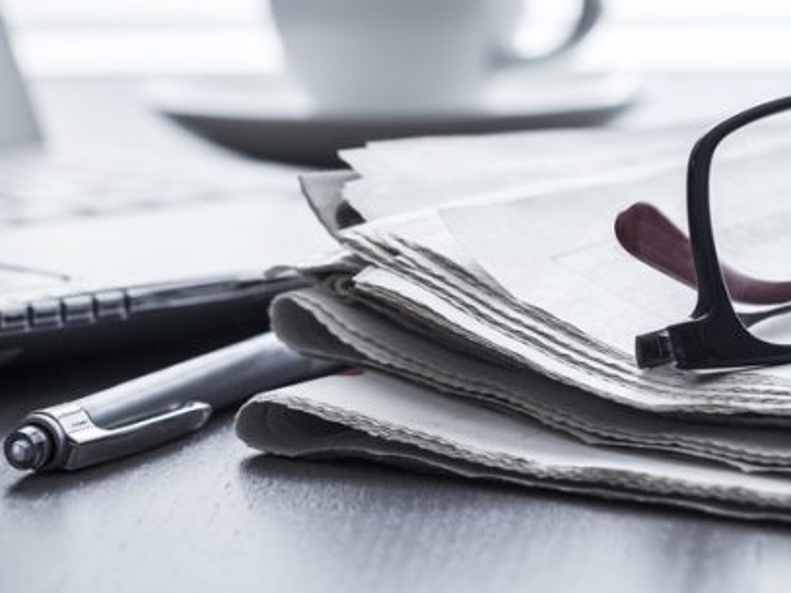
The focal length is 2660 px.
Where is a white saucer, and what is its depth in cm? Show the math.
Location: (327, 129)
Edges: (156, 109), (634, 102)
Size in pixels = √((634 − 156)² + (109 − 102)²) = 478 px
Physical size ≈ 14.9 cm
Distance = focal length × physical size / size in pixels = 2660 × 14.9 / 478 = 82.9 cm
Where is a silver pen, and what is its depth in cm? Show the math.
Location: (154, 407)
Edges: (6, 455), (333, 364)
Size in pixels = √((333 − 6)² + (455 − 364)²) = 339 px
Physical size ≈ 7.0 cm
Distance = focal length × physical size / size in pixels = 2660 × 7.0 / 339 = 54.9 cm
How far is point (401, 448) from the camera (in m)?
0.530
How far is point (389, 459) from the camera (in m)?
0.534
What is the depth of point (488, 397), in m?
0.533
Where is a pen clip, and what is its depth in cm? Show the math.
Location: (121, 436)
Edges: (63, 444), (212, 413)
Size in pixels = √((212 − 63)² + (444 − 413)²) = 152 px
Physical size ≈ 3.1 cm
Distance = focal length × physical size / size in pixels = 2660 × 3.1 / 152 = 54.2 cm
